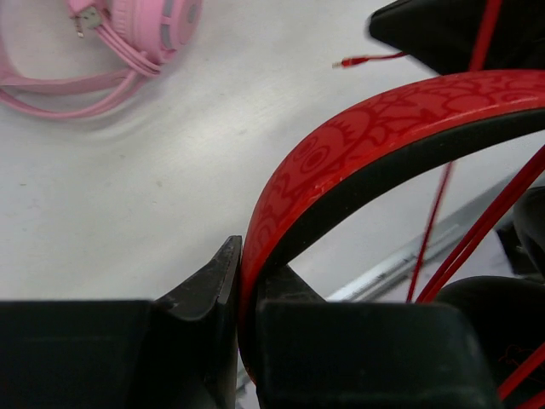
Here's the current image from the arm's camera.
The distance of the surface at <384, 220> from the headphones at <383, 119> is about 33.8 centimeters.
The distance of the surface at <421, 123> from the surface at <179, 100> is about 31.1 centimeters.
Between the surface at <186, 60> and the headphones at <383, 119>, the one that comes first in depth is the headphones at <383, 119>.
The z-distance from the camera to the surface at <253, 29> is 35.7 centimeters.
When the surface at <179, 100> and the surface at <421, 123> are compared by distance to the camera, the closer is the surface at <421, 123>.
Between the surface at <192, 307> and the surface at <214, 118>, the more distant from the lens is the surface at <214, 118>.
The surface at <384, 220> has a depth from the camera of 39.8 centimeters.
